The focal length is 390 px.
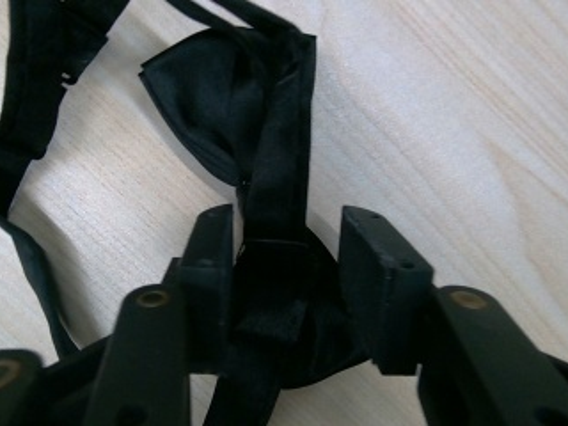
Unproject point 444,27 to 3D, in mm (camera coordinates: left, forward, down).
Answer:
(-50, 124, -58)

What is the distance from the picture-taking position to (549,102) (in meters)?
0.129

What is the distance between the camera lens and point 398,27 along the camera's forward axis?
123 mm

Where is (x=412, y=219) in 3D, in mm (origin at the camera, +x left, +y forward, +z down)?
(-40, 125, 2)

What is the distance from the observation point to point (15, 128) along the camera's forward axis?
0.346 ft

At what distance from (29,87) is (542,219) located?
16.2 cm

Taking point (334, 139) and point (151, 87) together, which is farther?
point (334, 139)

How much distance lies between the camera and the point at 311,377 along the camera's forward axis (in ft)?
0.330

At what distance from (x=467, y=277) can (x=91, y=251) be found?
4.68 inches

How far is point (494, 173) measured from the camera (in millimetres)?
128

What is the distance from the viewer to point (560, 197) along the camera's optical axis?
5.15 inches

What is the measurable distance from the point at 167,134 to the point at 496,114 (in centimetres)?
10.2

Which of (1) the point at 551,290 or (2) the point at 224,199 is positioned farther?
(1) the point at 551,290

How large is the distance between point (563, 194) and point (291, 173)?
9.6 centimetres

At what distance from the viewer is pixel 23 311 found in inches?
4.38

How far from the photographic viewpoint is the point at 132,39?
0.372 feet

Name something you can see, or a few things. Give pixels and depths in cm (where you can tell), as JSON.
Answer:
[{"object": "black bow tie", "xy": [206, 98]}, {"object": "thin neck strap", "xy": [11, 178], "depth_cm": 10.9}]
